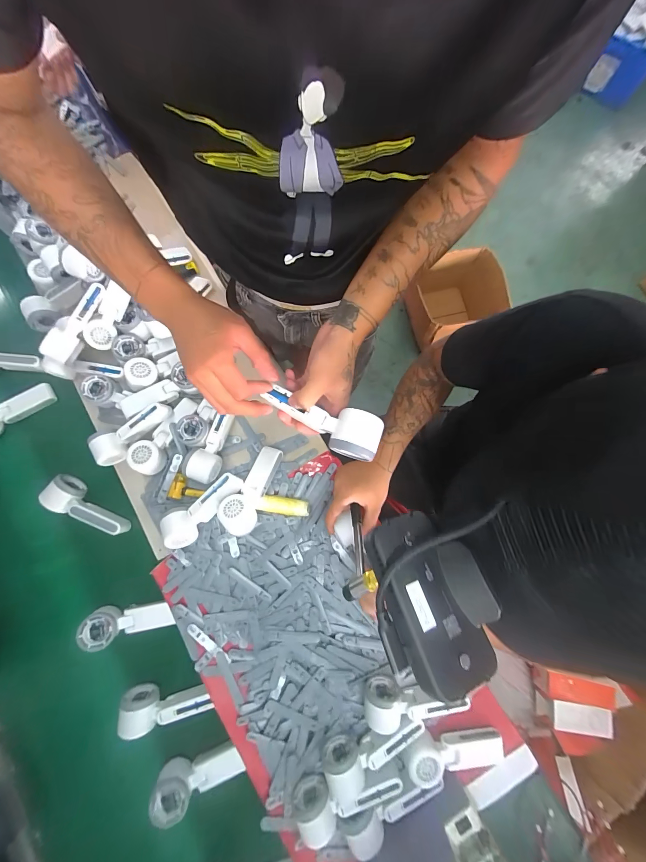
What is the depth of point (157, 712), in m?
0.505
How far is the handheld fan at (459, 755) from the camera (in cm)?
49.8
